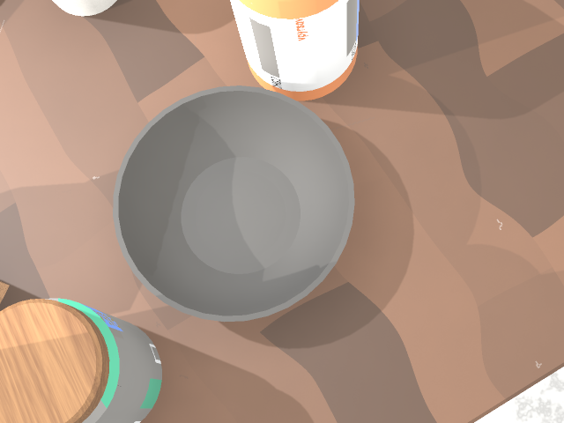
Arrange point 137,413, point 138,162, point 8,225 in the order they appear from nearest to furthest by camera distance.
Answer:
1. point 137,413
2. point 138,162
3. point 8,225

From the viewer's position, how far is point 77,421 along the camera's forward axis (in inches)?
13.56

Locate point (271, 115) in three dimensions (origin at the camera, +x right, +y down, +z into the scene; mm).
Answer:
(-6, -54, 458)

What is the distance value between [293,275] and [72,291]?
0.425 ft

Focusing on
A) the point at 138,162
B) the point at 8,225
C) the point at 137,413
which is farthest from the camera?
the point at 8,225

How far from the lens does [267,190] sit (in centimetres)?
46.9

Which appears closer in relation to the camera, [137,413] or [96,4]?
[137,413]

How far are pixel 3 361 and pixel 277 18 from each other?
0.20 meters

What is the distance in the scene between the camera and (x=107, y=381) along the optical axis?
13.93 inches

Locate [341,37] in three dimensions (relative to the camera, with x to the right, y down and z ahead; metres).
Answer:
(0.031, -0.091, 0.424)

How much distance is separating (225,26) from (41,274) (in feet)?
0.61

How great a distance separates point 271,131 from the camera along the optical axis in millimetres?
465

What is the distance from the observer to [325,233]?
44.5 cm

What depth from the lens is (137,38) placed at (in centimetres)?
50.3

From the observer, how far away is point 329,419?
44.1 cm

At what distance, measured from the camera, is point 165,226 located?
1.517 ft

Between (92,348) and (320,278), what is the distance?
0.417ft

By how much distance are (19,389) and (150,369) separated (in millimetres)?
88

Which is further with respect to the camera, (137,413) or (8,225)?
(8,225)

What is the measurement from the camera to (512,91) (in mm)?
477

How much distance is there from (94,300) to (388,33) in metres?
0.23

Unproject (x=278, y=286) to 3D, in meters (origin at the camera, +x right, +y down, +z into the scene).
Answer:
(-0.002, 0.041, 0.443)
